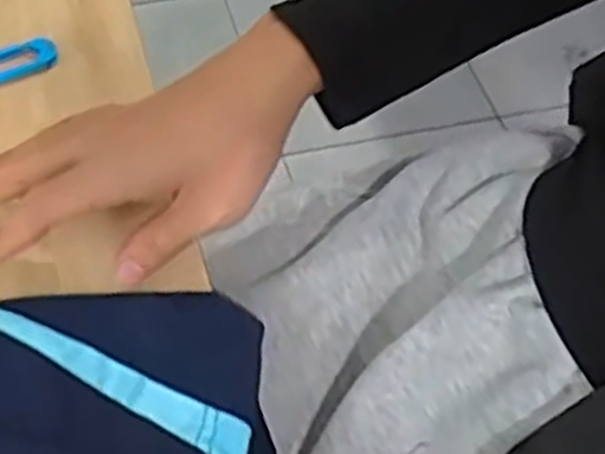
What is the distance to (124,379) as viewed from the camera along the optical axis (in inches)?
17.44

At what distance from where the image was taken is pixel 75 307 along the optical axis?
1.493 ft

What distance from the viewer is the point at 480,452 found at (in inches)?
16.86

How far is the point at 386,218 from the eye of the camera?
1.720 ft

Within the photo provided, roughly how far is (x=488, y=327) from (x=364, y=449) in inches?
3.81

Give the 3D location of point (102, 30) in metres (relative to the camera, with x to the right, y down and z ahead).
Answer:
(-0.131, -0.128, 0.555)

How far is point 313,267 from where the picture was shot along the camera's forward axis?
0.520 metres

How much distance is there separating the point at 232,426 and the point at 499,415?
12.3 cm

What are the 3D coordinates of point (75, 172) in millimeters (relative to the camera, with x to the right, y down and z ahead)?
(-115, -27, 435)

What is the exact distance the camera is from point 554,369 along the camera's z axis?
397mm

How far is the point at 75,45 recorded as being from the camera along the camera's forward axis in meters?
0.548

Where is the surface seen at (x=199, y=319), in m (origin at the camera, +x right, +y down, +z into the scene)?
(-0.055, 0.048, 0.467)

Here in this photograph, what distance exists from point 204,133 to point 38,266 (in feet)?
0.425

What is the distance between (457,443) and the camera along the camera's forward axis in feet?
1.427

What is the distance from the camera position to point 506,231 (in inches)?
17.75

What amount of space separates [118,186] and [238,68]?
84 millimetres
